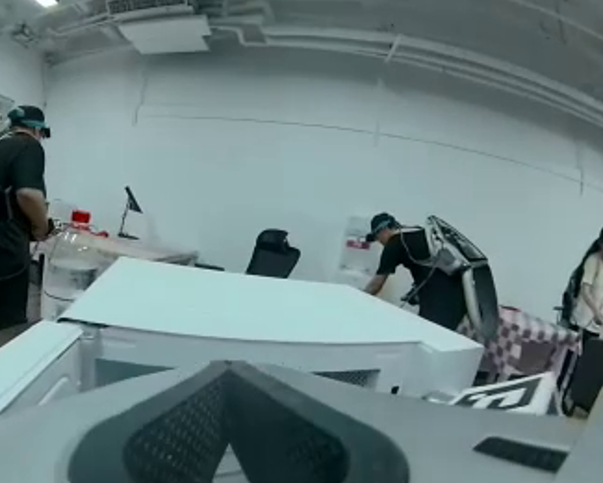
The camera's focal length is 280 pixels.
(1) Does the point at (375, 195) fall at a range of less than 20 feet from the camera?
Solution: Yes.
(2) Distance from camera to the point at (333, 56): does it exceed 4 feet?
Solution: Yes.
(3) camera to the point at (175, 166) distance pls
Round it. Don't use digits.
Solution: Eight feet.
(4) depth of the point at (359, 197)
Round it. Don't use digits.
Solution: Eight feet.
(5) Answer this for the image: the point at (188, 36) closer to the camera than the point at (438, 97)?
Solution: Yes.
